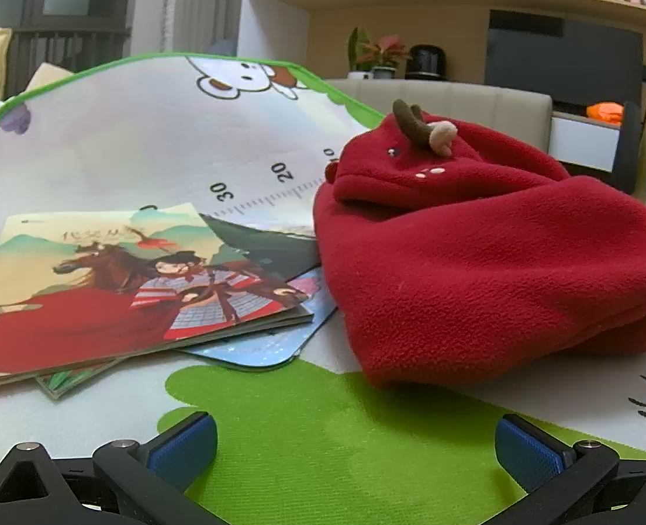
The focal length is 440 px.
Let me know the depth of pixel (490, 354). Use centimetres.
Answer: 16.1
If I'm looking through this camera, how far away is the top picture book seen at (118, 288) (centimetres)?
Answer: 27.4
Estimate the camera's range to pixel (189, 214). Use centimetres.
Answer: 44.8
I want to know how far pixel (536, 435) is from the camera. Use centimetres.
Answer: 10.7
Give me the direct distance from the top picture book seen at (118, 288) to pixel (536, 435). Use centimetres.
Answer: 26.2
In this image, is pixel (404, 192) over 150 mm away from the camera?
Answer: Yes
